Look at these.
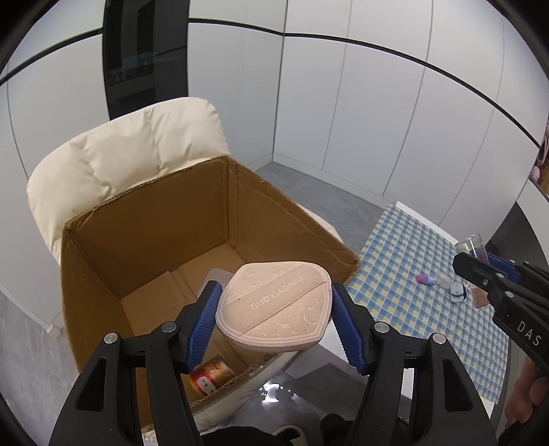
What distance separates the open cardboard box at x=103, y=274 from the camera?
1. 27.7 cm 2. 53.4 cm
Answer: 1
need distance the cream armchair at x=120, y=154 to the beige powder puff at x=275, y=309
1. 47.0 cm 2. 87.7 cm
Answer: 1
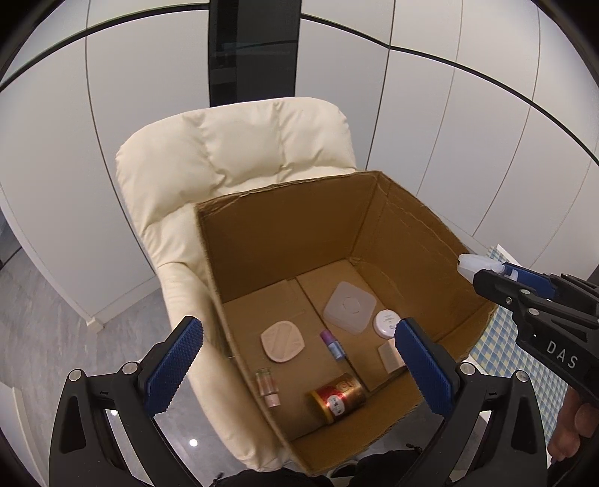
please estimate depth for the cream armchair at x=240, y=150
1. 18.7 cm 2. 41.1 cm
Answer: 2
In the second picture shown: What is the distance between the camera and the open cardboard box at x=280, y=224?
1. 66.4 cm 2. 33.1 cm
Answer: 2
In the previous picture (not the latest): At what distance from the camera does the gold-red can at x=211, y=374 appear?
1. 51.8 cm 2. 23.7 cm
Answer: 2
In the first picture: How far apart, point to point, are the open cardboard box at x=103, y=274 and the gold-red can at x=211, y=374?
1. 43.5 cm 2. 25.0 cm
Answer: 2
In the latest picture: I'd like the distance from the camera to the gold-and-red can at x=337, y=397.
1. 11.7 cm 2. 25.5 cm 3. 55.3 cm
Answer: 2
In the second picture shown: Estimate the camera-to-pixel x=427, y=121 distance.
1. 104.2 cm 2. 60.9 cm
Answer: 1
